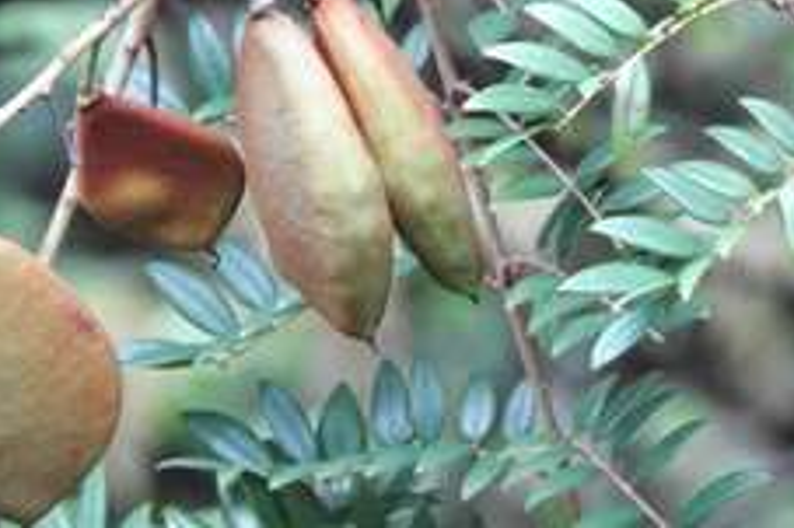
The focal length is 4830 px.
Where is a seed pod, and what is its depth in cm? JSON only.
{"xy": [313, 176], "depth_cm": 78.8}
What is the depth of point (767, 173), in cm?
80.6
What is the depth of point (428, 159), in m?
0.798
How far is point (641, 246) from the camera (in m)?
0.802
